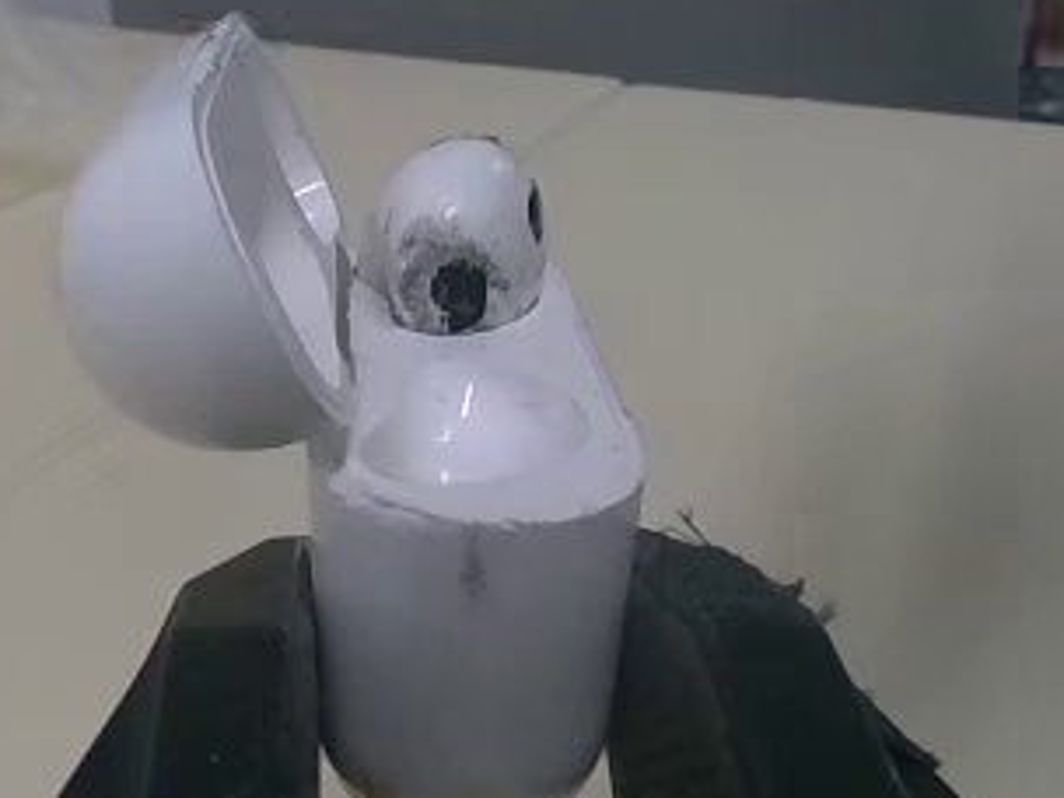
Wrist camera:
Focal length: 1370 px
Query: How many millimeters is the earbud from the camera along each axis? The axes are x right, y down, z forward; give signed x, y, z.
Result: (6, -14, 81)
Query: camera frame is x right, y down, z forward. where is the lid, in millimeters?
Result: (-8, -11, 74)
